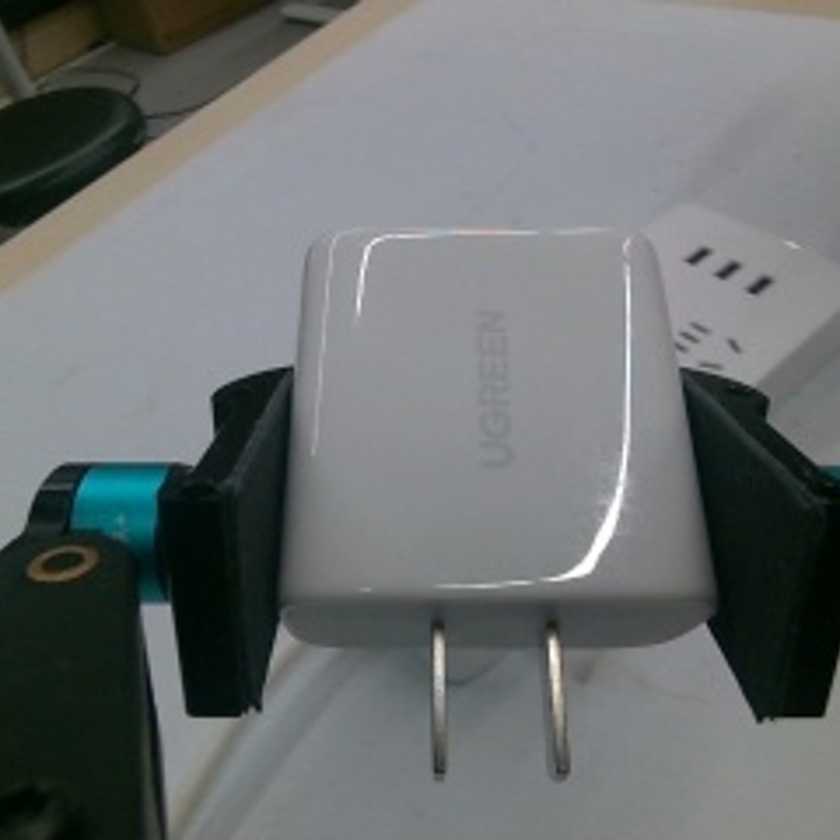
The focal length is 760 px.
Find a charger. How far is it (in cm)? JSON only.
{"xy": [498, 526], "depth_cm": 8.8}
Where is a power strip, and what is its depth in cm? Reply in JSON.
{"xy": [761, 299], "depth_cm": 28.5}
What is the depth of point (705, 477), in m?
0.093
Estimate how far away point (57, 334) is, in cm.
38.3
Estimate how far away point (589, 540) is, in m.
0.087
